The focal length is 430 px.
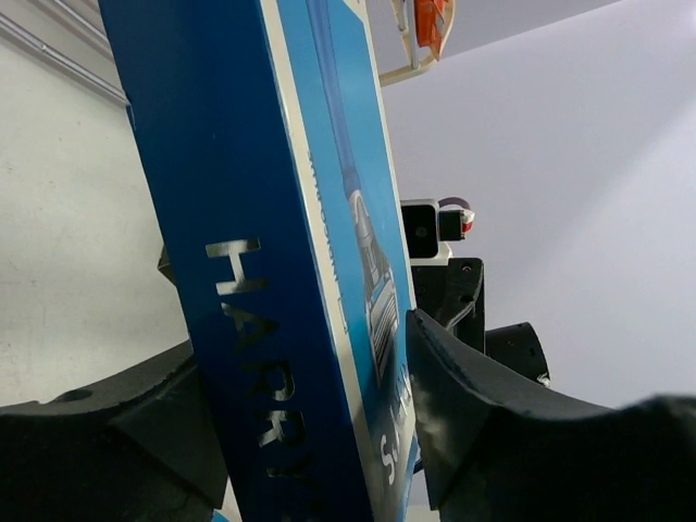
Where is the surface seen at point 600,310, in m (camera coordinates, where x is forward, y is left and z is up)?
(0.827, -0.497, -0.087)

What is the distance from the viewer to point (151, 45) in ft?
0.254

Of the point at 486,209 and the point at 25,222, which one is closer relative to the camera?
the point at 25,222

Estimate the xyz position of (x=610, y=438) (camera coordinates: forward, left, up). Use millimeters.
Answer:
(43, -27, -18)

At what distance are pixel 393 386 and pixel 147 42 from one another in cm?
10.8

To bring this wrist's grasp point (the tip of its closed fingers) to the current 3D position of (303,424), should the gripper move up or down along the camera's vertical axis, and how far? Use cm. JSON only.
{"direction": "down", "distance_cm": 1.8}

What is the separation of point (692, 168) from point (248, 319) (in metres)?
1.013

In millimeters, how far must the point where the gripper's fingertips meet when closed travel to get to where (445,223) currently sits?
197

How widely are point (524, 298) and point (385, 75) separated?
1.731 feet

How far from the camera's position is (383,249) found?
145mm

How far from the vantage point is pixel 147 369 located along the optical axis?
89 mm

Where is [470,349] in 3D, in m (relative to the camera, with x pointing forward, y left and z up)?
(0.103, -0.030, -0.020)

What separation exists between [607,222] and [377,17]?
57.9 centimetres

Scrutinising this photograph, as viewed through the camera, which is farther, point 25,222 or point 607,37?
point 607,37

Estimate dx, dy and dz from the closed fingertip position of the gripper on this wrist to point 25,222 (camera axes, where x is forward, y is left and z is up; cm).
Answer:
(18.6, 24.9, 5.2)

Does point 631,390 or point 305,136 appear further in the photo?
point 631,390

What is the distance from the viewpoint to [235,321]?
90 millimetres

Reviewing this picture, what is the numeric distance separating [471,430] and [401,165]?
87.1 centimetres

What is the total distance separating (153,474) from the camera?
73 mm

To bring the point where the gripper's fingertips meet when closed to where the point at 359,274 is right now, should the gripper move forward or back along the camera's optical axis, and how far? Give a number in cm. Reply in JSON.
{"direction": "back", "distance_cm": 3.6}

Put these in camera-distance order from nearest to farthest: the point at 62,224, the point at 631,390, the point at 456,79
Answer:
the point at 62,224
the point at 631,390
the point at 456,79

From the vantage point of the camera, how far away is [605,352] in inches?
32.36

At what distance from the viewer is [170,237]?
0.287 feet

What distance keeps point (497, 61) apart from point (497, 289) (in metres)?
0.476

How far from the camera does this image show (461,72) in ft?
2.943

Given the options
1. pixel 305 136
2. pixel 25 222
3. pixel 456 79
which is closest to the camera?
pixel 305 136

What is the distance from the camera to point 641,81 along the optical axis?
2.736 ft
